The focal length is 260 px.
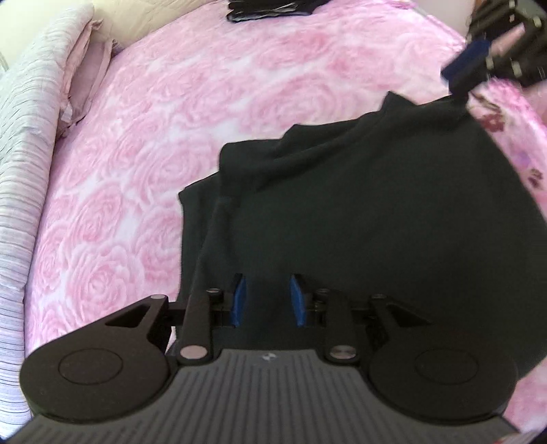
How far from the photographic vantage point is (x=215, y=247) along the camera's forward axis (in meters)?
0.19

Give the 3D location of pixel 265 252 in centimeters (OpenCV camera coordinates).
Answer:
(-0.6, 1.8, 18.1)

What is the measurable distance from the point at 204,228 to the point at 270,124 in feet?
0.46

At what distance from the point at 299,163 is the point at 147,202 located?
196mm

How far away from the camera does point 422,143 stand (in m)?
0.16

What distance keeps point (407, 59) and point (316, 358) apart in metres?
0.38

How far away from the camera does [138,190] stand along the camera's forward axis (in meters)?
0.30

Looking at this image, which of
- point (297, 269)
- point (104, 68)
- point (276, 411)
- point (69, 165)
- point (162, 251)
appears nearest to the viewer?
point (276, 411)

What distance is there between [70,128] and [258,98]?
58.4cm

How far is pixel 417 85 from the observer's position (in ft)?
0.78

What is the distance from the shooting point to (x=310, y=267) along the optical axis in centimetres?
16.6

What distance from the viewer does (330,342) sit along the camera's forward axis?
2.62 inches

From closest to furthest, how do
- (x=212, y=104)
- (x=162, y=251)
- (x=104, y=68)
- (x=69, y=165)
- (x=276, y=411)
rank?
(x=276, y=411), (x=162, y=251), (x=212, y=104), (x=69, y=165), (x=104, y=68)

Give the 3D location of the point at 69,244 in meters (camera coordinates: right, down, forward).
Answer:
(-0.328, 0.028, 0.315)

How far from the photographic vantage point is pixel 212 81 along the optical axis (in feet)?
1.16

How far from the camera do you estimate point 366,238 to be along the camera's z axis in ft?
0.52

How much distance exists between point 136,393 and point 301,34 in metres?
0.48

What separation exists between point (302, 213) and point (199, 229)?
9.9cm

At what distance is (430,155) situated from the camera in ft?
0.52

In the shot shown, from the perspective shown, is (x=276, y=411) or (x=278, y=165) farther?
(x=278, y=165)

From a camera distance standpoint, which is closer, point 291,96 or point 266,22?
point 291,96

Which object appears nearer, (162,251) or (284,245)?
(284,245)

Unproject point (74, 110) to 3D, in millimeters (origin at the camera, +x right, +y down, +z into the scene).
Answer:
(-544, -320, 483)
